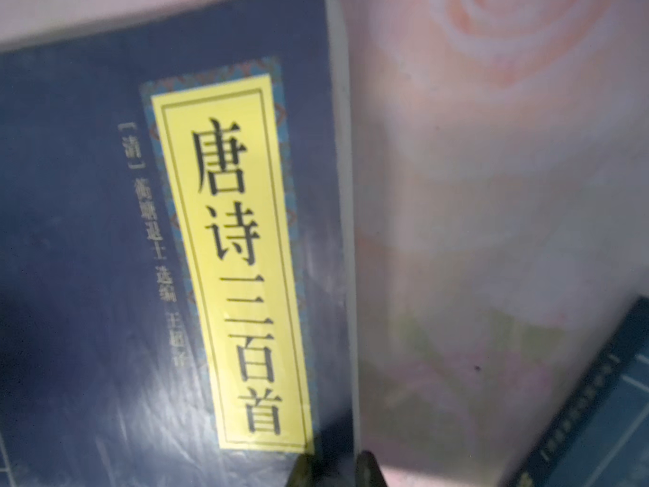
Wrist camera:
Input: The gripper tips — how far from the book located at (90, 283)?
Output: 8.5 cm
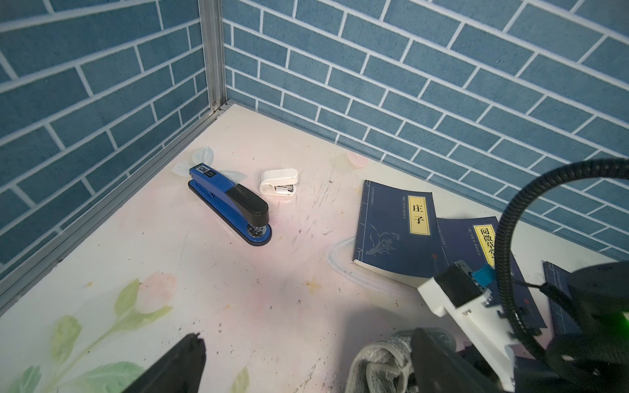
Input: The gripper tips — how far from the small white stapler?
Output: 28.6 cm
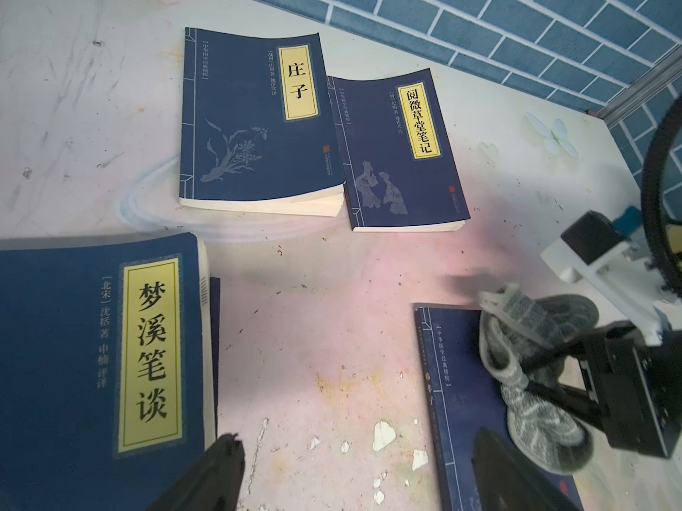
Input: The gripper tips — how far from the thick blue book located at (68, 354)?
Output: 15.5 cm
